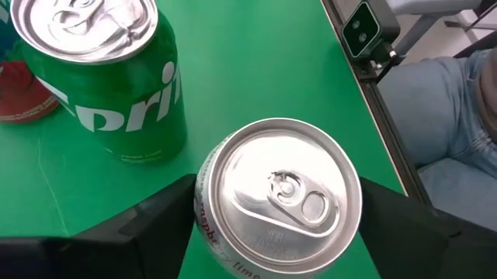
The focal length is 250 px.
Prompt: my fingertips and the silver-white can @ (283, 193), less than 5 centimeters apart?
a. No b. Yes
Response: b

